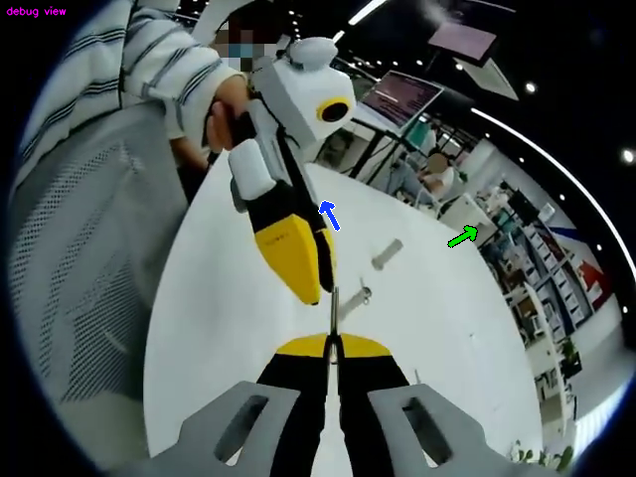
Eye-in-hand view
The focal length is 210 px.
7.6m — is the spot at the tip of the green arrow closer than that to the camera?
yep
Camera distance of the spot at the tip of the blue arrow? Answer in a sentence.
From the lens, the spot at the tip of the blue arrow is about 0.431m away.
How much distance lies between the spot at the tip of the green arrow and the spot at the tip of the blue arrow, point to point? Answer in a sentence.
Measured point to point, the spot at the tip of the green arrow and the spot at the tip of the blue arrow are 3.775m apart.
